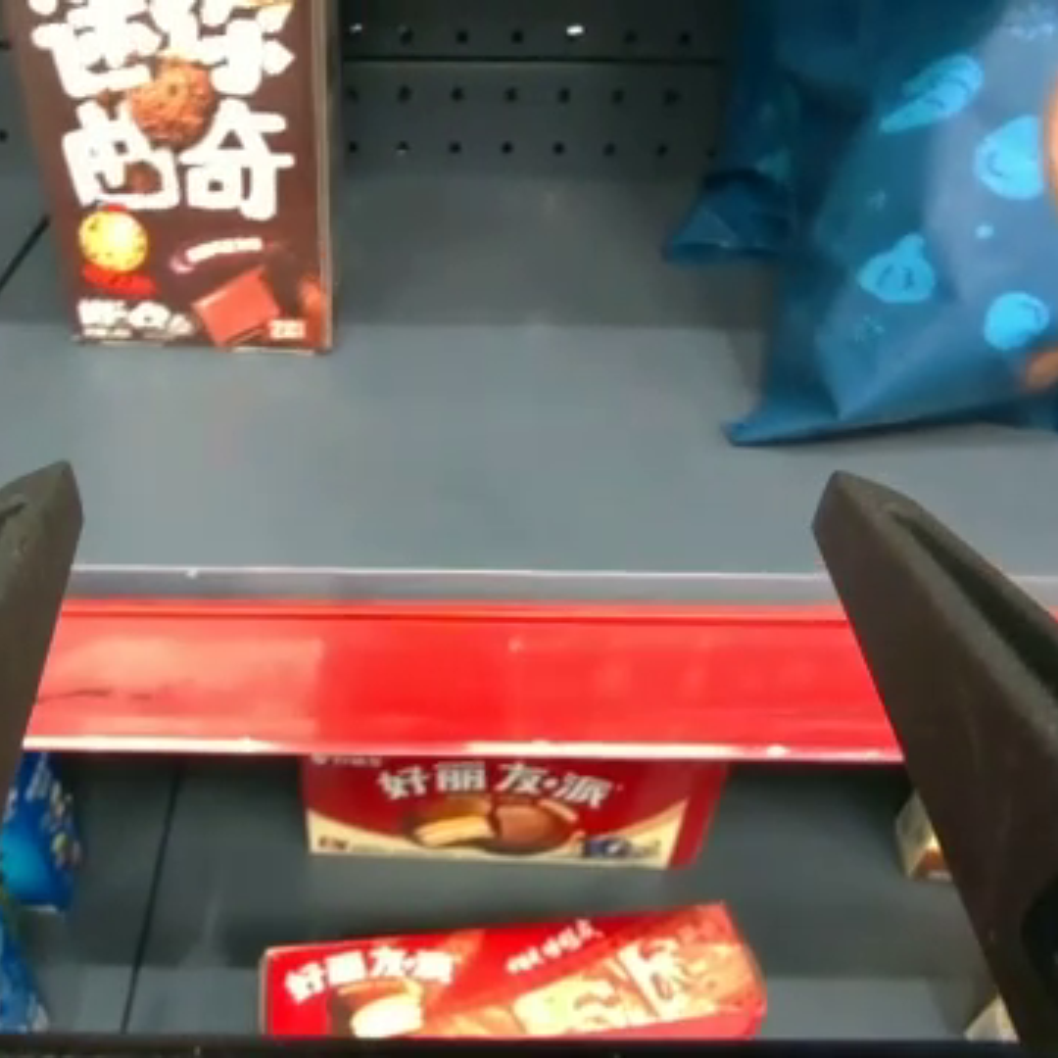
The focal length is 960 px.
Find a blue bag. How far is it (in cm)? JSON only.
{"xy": [1041, 218], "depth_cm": 24.9}
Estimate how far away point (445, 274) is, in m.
0.390
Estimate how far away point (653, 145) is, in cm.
46.8
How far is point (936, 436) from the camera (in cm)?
29.3
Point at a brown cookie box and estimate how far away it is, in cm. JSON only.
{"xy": [186, 163], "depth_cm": 30.5}
